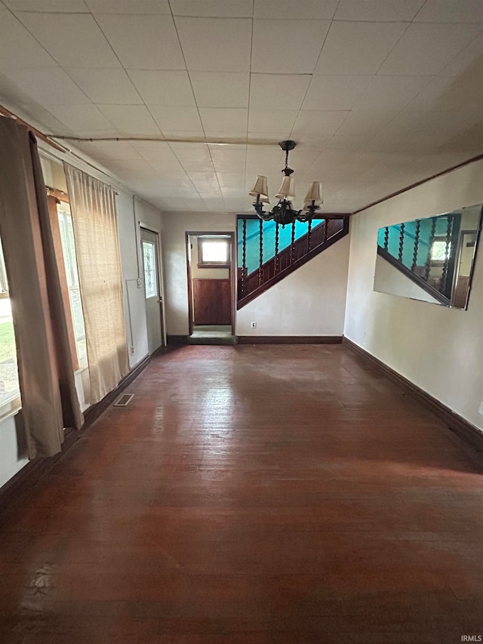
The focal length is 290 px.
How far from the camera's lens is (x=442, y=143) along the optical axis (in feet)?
7.27

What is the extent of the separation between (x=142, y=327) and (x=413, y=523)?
3.82 metres

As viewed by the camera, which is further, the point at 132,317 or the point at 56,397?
the point at 132,317

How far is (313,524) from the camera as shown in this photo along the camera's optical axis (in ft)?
5.60

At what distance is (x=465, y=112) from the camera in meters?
1.77

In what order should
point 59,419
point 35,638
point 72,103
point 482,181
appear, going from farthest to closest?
point 482,181
point 59,419
point 72,103
point 35,638

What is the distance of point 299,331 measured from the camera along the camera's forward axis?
5.75 metres

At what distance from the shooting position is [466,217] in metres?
2.60

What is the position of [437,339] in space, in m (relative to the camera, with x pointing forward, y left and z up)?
(3.02, -2.07, -0.18)

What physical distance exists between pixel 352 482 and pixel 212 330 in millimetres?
4757

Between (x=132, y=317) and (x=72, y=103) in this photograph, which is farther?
(x=132, y=317)

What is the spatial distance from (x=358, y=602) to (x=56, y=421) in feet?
6.69

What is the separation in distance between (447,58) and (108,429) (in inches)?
136

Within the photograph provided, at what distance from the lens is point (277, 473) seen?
6.96ft

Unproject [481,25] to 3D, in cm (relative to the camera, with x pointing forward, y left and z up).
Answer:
(114, -96, 119)

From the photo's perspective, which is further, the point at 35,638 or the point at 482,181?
the point at 482,181

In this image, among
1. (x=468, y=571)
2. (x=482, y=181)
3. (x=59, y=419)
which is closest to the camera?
(x=468, y=571)

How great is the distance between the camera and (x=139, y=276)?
4.15m

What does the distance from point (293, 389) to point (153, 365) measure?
225cm

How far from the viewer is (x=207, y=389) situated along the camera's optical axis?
11.8 ft

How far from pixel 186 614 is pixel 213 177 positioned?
3.45m

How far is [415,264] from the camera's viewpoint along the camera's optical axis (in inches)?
130

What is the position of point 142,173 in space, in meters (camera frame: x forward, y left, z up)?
(3.03, 1.05, 1.57)
